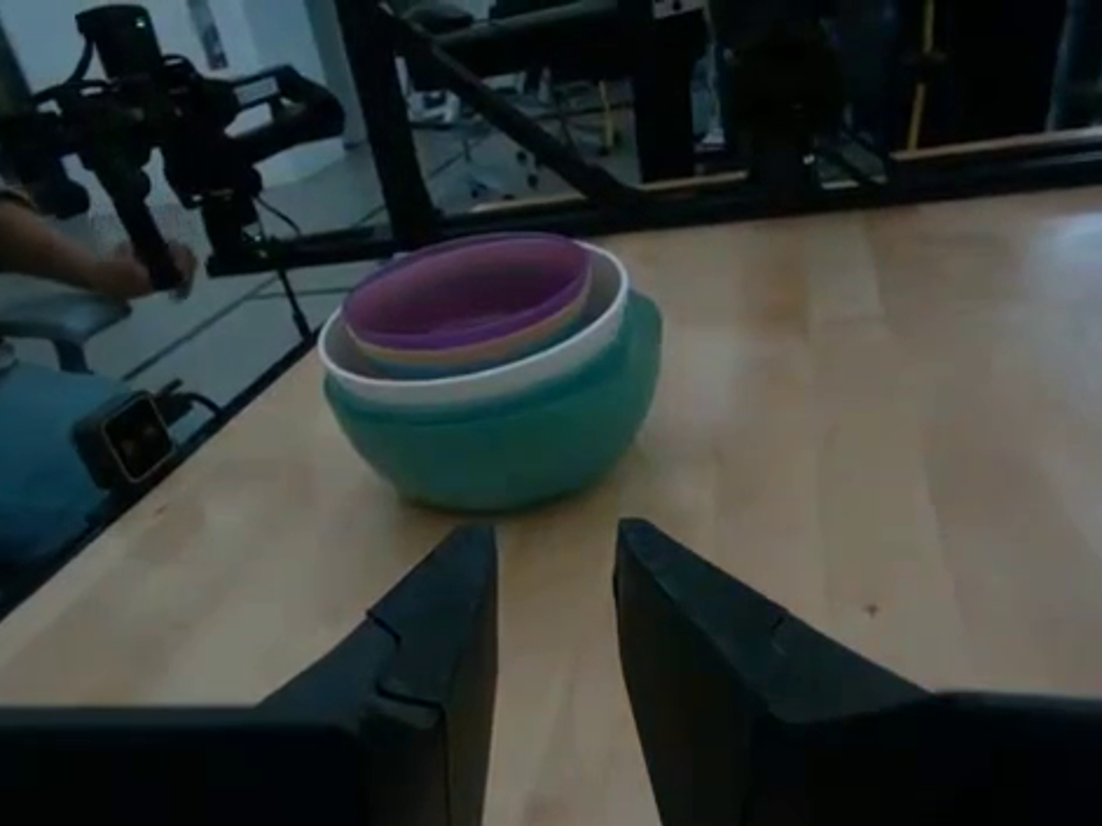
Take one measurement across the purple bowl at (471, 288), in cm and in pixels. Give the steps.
True size: about 12.2 cm
Opposite edges: (342, 316), (590, 267)
Size in pixels = sqrt((590 - 342)^2 + (316 - 267)^2) = 253 px
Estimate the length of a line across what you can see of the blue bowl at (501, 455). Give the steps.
True size: about 13.9 cm
Opposite edges: (365, 460), (656, 380)
Size in pixels = sqrt((656 - 365)^2 + (460 - 380)^2) = 302 px
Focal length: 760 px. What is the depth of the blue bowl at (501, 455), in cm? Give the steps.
Distance = focal length * true size / size in pixels = 760 * 13.9 / 302 = 35.0 cm
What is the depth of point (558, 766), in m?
0.241
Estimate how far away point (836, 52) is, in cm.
61.3
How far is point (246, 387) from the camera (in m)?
0.569
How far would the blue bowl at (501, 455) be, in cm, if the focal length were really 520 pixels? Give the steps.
Distance = focal length * true size / size in pixels = 520 * 13.9 / 302 = 23.9 cm
